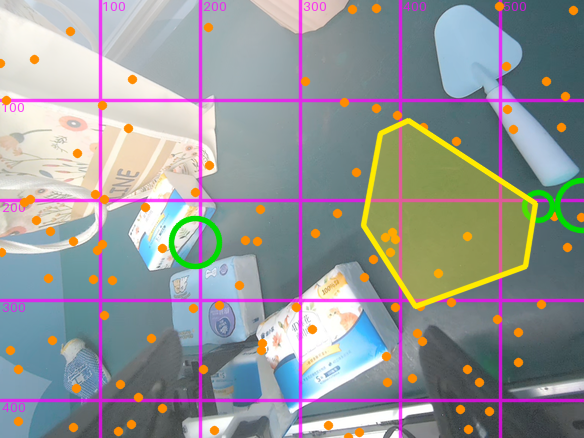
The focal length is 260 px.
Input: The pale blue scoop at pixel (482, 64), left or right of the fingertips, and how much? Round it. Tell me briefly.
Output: Approximately 0.20 metres right.
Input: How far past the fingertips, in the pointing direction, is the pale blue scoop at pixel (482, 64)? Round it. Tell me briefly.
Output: I'd say 0.24 metres.
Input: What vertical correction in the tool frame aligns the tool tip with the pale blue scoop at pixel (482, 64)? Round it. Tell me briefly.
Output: I'd say 0.09 metres up.
